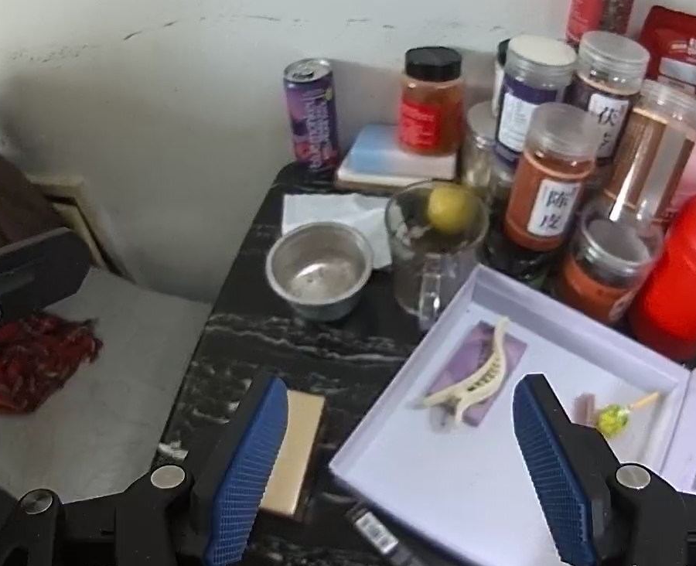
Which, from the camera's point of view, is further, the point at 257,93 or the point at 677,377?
the point at 257,93

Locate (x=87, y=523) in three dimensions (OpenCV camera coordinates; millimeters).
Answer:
(-48, 43, 69)

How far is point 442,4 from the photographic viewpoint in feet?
1.36

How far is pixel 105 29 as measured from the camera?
517 millimetres

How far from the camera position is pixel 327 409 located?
395 mm

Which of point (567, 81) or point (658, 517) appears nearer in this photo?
point (658, 517)

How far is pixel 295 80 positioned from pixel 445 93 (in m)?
0.16

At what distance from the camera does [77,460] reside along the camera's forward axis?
2.165ft

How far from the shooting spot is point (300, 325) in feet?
1.51

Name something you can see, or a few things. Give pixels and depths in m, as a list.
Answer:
- cream hair clip (473, 386): 0.368 m
- black barcoded tube (404, 556): 0.303 m
- lollipop (612, 418): 0.344 m
- open lavender box (458, 482): 0.354 m
- gold box (295, 451): 0.348 m

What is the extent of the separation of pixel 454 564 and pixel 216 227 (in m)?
0.64

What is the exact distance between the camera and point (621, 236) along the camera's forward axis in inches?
13.46

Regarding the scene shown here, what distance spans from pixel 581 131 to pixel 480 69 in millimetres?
193

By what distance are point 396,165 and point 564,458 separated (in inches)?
18.11

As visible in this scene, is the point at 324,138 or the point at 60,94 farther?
the point at 60,94

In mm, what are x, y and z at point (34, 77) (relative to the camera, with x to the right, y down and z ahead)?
(-525, -320, 605)

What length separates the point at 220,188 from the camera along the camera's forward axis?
0.71m

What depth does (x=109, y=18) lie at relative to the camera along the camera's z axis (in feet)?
1.66
